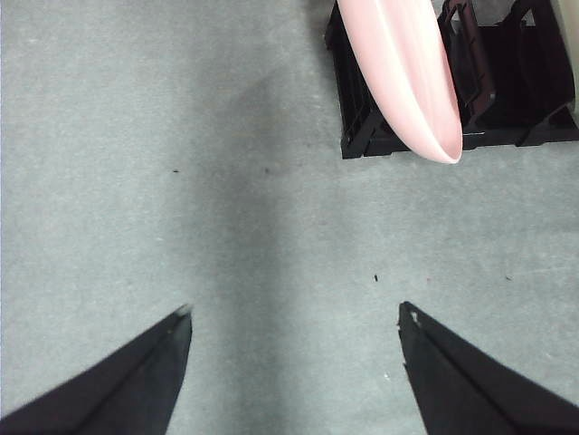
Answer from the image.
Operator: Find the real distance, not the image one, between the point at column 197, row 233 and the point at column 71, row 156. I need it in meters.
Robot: 0.12m
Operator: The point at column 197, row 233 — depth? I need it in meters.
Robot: 0.32m
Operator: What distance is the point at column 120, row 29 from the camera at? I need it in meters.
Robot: 0.35m
